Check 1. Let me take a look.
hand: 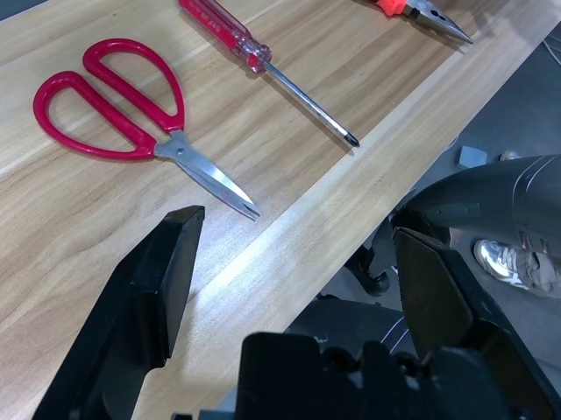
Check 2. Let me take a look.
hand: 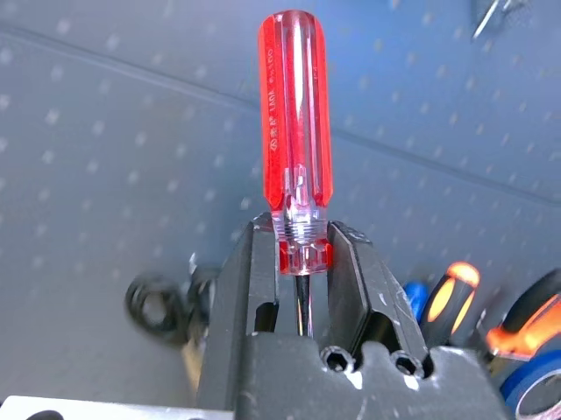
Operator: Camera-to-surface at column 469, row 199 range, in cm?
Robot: 26.3 cm.
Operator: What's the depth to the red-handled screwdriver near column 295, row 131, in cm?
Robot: 11.3 cm.
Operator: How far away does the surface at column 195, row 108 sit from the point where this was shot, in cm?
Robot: 21.0 cm.
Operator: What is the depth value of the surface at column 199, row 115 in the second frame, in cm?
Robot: 21.1 cm.
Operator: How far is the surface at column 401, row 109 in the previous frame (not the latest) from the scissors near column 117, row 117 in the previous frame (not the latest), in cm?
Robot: 21.0 cm.
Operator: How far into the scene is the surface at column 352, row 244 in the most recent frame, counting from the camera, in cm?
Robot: 10.4 cm.
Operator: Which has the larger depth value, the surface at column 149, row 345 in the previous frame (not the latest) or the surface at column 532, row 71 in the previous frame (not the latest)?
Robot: The surface at column 532, row 71 in the previous frame (not the latest).
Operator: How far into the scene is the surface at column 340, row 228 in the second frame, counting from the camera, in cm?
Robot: 11.4 cm.
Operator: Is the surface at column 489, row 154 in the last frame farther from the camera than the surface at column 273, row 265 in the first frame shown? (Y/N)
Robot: Y.
